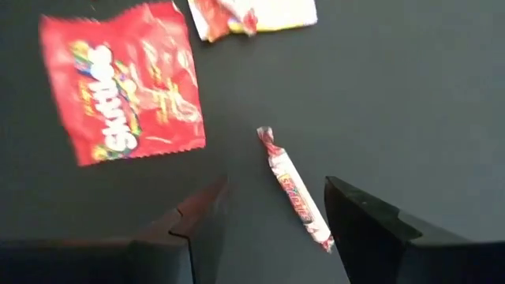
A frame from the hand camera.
Compared with the small pink-white roll candy located at (x=296, y=187), which side edge of the frame is the red packet located at (x=122, y=79) closer to, right or left? left
Which is safer from a crop that removes the top part of the photo, the small pink-white roll candy located at (x=296, y=187) or the red packet located at (x=122, y=79)? the small pink-white roll candy
Using pixel coordinates with the origin at the top-left corner, does the red packet located at (x=122, y=79) have a smaller x value than the small pink-white roll candy located at (x=296, y=187)? yes
